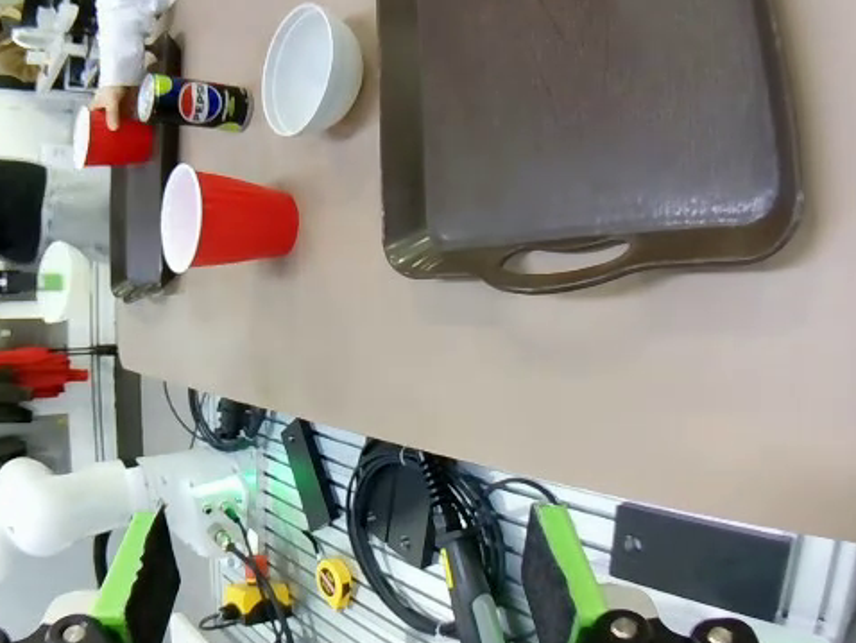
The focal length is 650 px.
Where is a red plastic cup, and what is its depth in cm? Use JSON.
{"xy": [221, 219], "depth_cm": 54.6}
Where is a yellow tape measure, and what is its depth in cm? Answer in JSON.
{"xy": [333, 575], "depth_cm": 80.6}
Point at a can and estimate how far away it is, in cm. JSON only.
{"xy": [171, 101], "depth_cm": 62.6}
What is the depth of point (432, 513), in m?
0.63
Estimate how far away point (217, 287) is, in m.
0.77
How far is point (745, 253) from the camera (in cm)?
24.4
